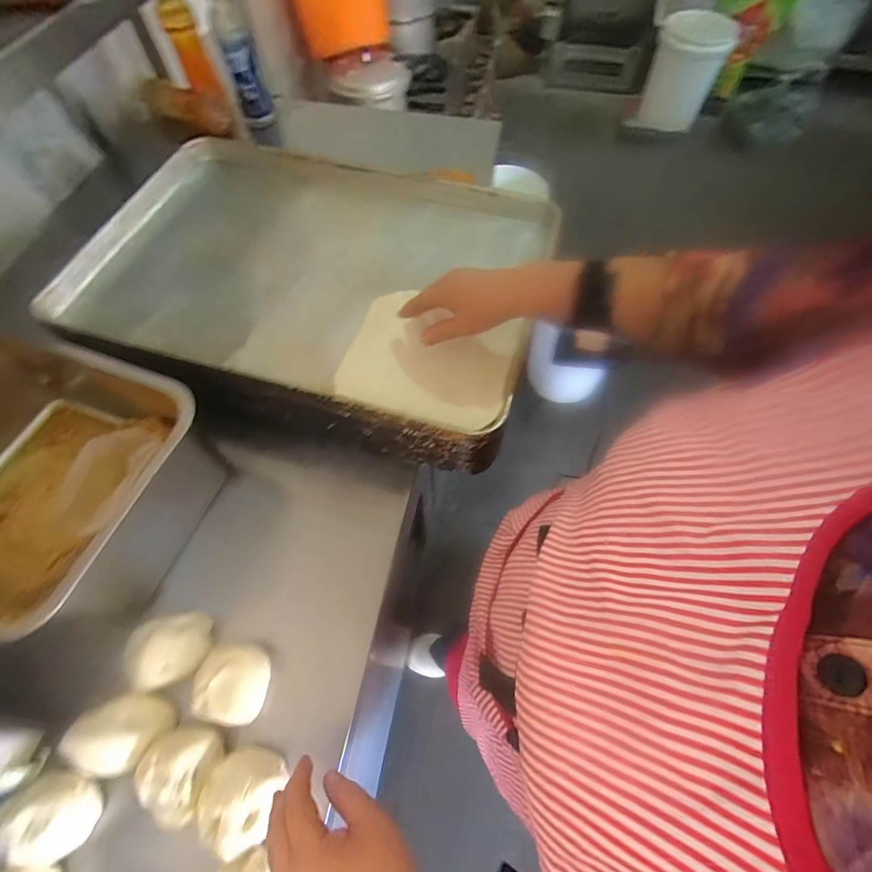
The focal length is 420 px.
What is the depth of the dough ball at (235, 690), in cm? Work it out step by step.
Edges: (230, 643), (230, 727)
Physical span ≈ 8.6 cm
Span in pixels = 727 − 643 = 84 px
Distance = focal length × physical span ÷ span in pixels = 420 × 8.6 ÷ 84 = 43.0 cm
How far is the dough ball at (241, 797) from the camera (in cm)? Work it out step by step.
Edges: (263, 747), (218, 859)
Physical span ≈ 11.1 cm
Span in pixels = √((263 − 218)² + (859 − 747)²) = 121 px
Distance = focal length × physical span ÷ span in pixels = 420 × 11.1 ÷ 121 = 38.5 cm
